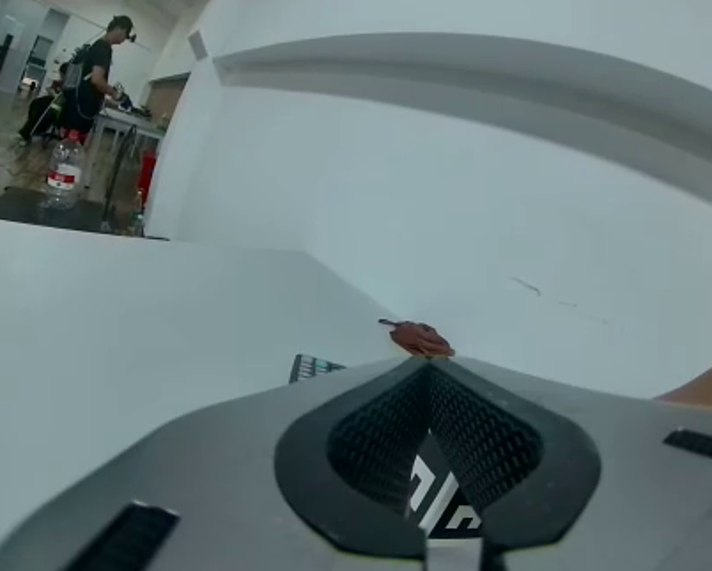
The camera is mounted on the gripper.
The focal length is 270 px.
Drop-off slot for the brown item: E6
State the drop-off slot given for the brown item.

E6

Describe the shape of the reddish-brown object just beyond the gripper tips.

It is a rounded, wrinkled lump with a thin stem at one end.

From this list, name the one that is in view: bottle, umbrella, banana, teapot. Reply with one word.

bottle

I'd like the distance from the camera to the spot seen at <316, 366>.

40.0cm

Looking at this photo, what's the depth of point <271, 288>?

59.4cm

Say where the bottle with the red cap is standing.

on a dark surface

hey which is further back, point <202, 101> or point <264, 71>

point <202, 101>

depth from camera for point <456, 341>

60.3cm

